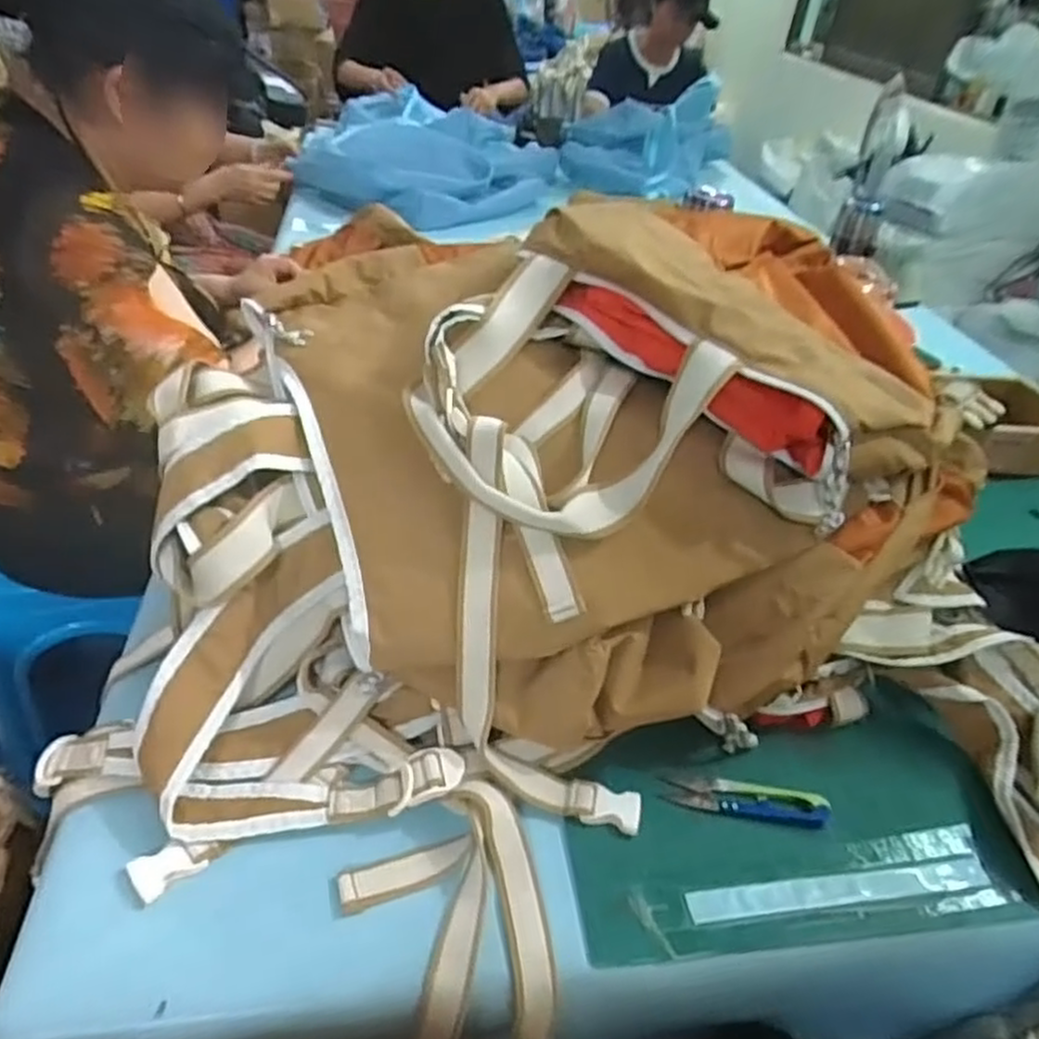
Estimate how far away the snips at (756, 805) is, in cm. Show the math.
Edge pixels: (663, 782), (830, 809)
Actual size ≈ 12.3 cm
Apparent size = √((830 - 663)² + (809 - 782)²) = 169 px
Focal length ≈ 730 px
Distance = focal length · actual size / apparent size = 730 · 12.3 / 169 = 53.1 cm
